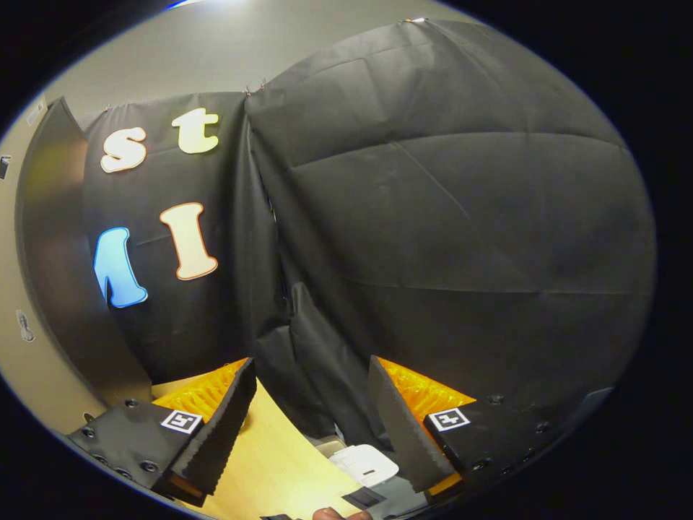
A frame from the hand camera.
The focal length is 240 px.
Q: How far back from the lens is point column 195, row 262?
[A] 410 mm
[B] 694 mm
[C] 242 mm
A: B
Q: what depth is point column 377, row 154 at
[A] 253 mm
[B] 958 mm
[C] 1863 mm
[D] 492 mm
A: D
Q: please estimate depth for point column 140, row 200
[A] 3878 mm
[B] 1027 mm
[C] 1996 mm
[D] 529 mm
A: D
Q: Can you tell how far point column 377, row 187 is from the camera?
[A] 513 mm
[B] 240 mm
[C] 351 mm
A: A
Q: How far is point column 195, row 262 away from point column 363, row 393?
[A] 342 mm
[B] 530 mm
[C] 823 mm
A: C
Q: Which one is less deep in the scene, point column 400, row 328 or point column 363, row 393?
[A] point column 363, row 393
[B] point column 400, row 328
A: B
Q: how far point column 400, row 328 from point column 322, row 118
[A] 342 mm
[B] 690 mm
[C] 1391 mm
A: B
